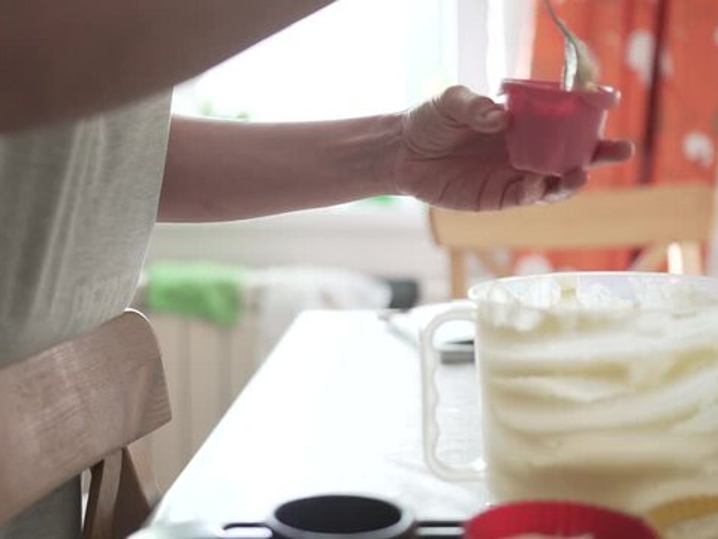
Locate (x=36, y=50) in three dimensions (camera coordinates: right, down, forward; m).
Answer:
(-0.13, -0.09, 0.46)

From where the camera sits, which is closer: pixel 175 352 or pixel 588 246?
pixel 588 246

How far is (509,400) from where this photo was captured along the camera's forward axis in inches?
22.1

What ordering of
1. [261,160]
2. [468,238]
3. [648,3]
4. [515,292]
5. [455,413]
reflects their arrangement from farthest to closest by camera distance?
[648,3]
[468,238]
[261,160]
[455,413]
[515,292]

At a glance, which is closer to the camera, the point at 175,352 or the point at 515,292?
the point at 515,292

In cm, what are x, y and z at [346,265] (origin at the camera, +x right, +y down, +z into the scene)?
(-3, -1, 240)

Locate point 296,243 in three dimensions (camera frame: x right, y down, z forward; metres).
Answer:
(-0.14, -0.06, 2.41)

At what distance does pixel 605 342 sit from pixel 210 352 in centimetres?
179

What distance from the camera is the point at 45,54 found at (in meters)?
0.46

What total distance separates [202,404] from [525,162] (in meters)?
1.53

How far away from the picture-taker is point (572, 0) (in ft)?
6.77

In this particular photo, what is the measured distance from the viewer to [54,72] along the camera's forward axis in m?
0.47

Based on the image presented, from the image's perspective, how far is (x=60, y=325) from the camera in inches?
28.2

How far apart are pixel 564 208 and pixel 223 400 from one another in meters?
0.89

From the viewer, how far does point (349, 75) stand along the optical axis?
7.89ft

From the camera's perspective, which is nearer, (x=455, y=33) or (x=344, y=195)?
(x=344, y=195)

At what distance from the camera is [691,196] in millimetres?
1715

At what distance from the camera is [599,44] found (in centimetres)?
208

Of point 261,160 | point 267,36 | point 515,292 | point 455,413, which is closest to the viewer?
point 267,36

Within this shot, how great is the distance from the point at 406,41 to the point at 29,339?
71.0 inches

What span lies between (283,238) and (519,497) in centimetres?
188

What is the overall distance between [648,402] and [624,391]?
0.01m

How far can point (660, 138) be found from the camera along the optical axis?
6.84ft
